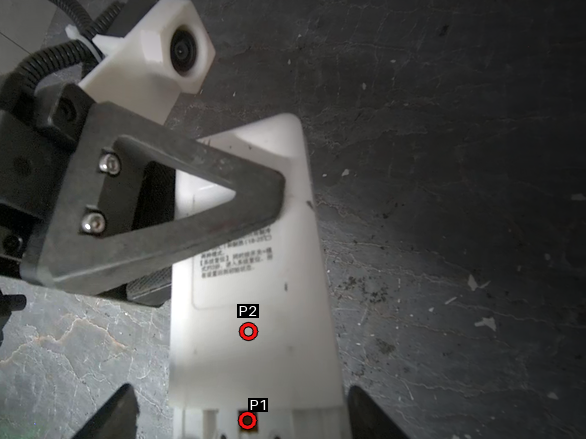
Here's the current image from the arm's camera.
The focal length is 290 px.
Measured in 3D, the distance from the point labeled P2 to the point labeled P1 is 2.2 cm.
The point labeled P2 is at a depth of 8.2 cm.
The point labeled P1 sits 7.6 cm from the camera.
